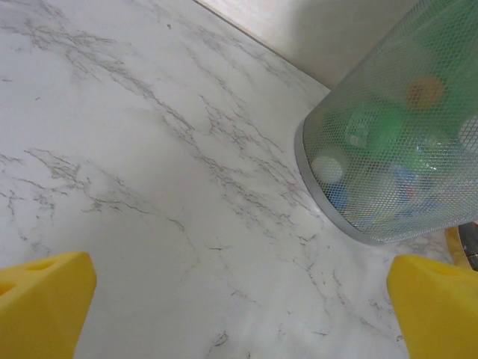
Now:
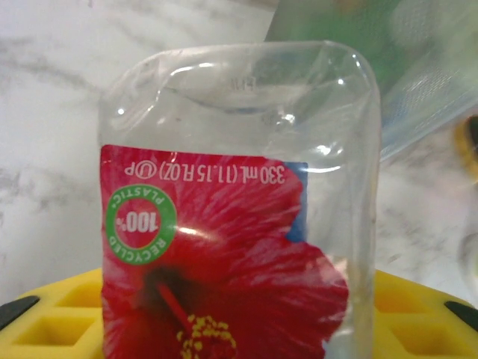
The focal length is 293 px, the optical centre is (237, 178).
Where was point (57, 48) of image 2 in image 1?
[135, 56]
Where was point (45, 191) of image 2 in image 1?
[100, 191]
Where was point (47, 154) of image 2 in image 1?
[109, 153]
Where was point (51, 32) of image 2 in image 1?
[132, 40]
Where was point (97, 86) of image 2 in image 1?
[165, 101]
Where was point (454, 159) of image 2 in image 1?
[447, 253]
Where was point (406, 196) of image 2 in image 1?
hidden
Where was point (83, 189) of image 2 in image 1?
[137, 199]
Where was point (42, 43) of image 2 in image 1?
[123, 46]
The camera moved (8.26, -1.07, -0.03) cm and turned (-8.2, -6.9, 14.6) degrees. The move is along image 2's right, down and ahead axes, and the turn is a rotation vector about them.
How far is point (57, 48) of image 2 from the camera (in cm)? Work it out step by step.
Match in image 1: (135, 56)
Lens distortion: small
Corrected for the turn = (135, 56) rotated by (8.2, 6.9, -14.6) degrees = (135, 37)
Shift in x = 135 - 57 = 78 px
Pixels from centre = 135 - 237 = -102 px
Depth = (focal length * move right - pixels from centre * move ahead) / shift = (293 * 8.26 - (-102) * (-0.03)) / 78 = (2420.18 - 3.06) / 78 = 2417.12 / 78 = 31.0 cm
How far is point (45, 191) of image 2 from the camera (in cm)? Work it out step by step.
Match in image 1: (100, 191)
Lens distortion: small
Corrected for the turn = (100, 191) rotated by (8.2, 6.9, -14.6) degrees = (143, 178)
Shift in x = 143 - 45 = 98 px
Pixels from centre = 143 - 237 = -94 px
Depth = (focal length * move right - pixels from centre * move ahead) / shift = (293 * 8.26 - (-94) * (-0.03)) / 98 = (2420.18 - 2.82) / 98 = 2417.36 / 98 = 24.7 cm
